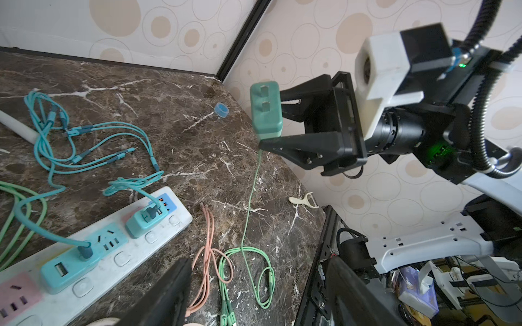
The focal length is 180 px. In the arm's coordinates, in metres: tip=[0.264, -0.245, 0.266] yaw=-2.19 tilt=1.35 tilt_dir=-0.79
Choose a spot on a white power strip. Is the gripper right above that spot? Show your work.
White power strip: pixel (58, 308)
Spot straight below the gripper: below the picture
Offset right in the picture ≈ -0.088 m
Offset up in the picture ≈ 0.012 m
Picture right, in the arm's axes = (cos(yaw), sin(yaw)) = (cos(-2.19), sin(-2.19)) = (-0.580, -0.814)
Picture up, in the arm's axes = (-sin(yaw), cos(yaw)) = (0.814, -0.580)
Move = offset right · picture right + offset up · picture up = -0.088 · (-0.580, -0.814) + 0.012 · (0.814, -0.580) = (0.061, 0.065) m
Goal = tip + move = (0.264, -0.245) + (0.061, 0.065) = (0.325, -0.180) m
Length of the move = √(0.061² + 0.065²) = 0.089 m
Lined up (within 0.02 m)? 0.089 ≥ 0.02, so no
